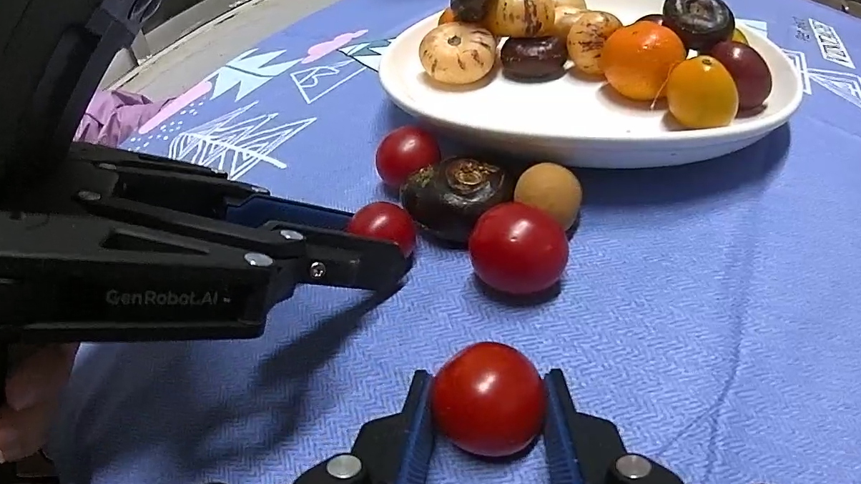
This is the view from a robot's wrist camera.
Is the 5 cm finger gap wide enough to fit the red fruit at pixel (x=486, y=400)? Reply YES or NO. Answer: YES
What 3D move in camera directions (left/right, up/down, forward/back) takes the small tan round fruit at pixel (x=458, y=55) to the position of the white plate at pixel (x=570, y=120)? [cm] No need to be exact. Answer: right: 6 cm, down: 5 cm, back: 2 cm
If the robot picked up the red fruit at pixel (x=486, y=400), which way would it have to carry it in the image to reach the white plate at pixel (x=570, y=120), down or up? Answer: up
Which way, closer to the camera or farther from it, must the red fruit at pixel (x=486, y=400) be carried to arrive at the small tan round fruit at pixel (x=458, y=55)? Answer: farther
